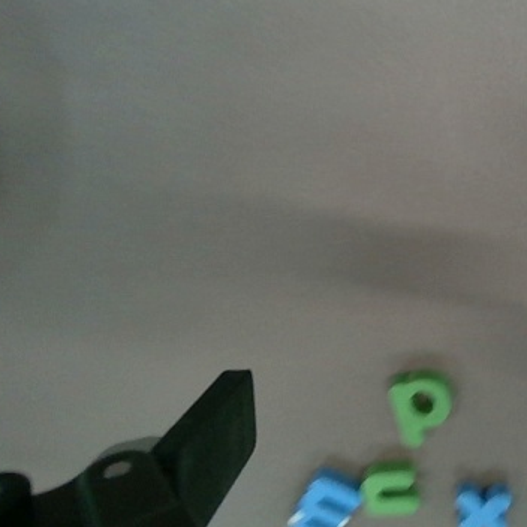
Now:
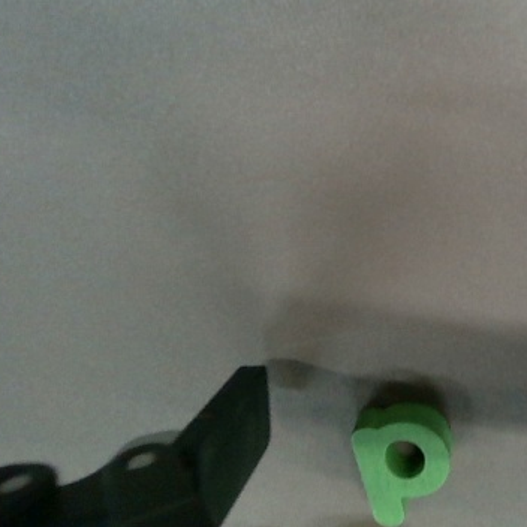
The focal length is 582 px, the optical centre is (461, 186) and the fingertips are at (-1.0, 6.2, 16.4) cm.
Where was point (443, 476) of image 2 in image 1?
[447, 412]
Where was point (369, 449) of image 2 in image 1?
[399, 399]
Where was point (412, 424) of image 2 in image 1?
[425, 380]
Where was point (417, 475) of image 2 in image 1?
[430, 412]
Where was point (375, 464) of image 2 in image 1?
[403, 408]
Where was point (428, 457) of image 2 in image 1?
[437, 401]
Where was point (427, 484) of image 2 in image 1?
[437, 417]
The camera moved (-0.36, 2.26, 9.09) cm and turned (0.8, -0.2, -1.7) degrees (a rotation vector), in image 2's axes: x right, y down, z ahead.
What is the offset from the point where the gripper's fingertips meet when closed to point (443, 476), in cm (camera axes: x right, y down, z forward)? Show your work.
Match in image 1: (447, 412)
Lens distortion: small
Without the rotation = (447, 412) rotated by (-0.8, 0.2, 1.7) degrees = (442, 421)
Disparity in y = 421 − 476 = -55 px
Pixels from centre = 421 − 186 = 235 px
Depth = (focal length × move down − pixels from centre × move ahead) ÷ disparity = (582 × 2.26 − 235 × 9.09) ÷ (-55) = (1315.32 − 2136.15) ÷ (-55) = -820.83 ÷ (-55) = 14.9 cm
Right of the camera = (x − centre x) × depth ÷ focal length = (443 − 461) × 14.9 ÷ 582 = -0.5 cm
Down from the camera = (y − centre y) × depth ÷ focal length = (476 − 186) × 14.9 ÷ 582 = 7.4 cm
Offset = (right, down, depth) − fingertips = (-0.5, 7.4, 14.9) − (-1.0, 6.2, 16.4) = (0.5, 1.2, -1.5) cm
If I closed now, would that point be between the fingertips? maybe
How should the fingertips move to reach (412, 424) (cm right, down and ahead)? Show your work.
Match in image 1: (425, 380)
Lens distortion: small
Without the rotation = (425, 380) rotated by (-0.8, 0.2, 1.7) degrees = (421, 388)
Disparity in y = 388 − 424 = -36 px
Pixels from centre = 388 − 186 = 202 px
Depth = (focal length × move down − pixels from centre × move ahead) ÷ disparity = (582 × 2.26 − 202 × 9.09) ÷ (-36) = (1315.32 − 1836.18) ÷ (-36) = -520.86 ÷ (-36) = 14.5 cm
Right of the camera = (x − centre x) × depth ÷ focal length = (412 − 461) × 14.5 ÷ 582 = -1.2 cm
Down from the camera = (y − centre y) × depth ÷ focal length = (424 − 186) × 14.5 ÷ 582 = 5.9 cm
Offset = (right, down, depth) − fingertips = (-1.2, 5.9, 14.5) − (-1.0, 6.2, 16.4) = (-0.2, -0.3, -1.9) cm
If I closed now, would that point be between the fingertips? yes
